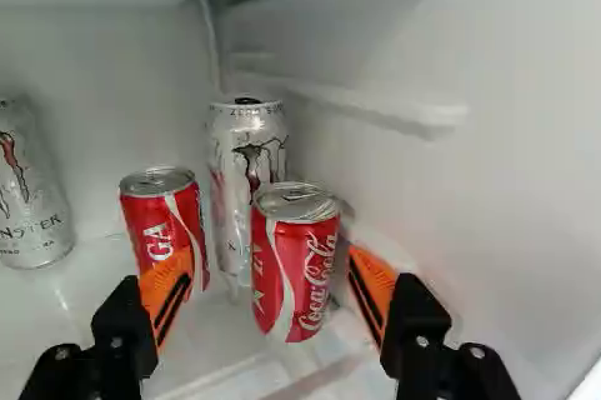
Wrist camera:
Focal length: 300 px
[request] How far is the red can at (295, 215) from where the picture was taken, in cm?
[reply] 17.5 cm.
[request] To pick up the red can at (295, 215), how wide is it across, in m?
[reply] 0.052 m.
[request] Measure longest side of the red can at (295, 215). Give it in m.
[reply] 0.111 m.
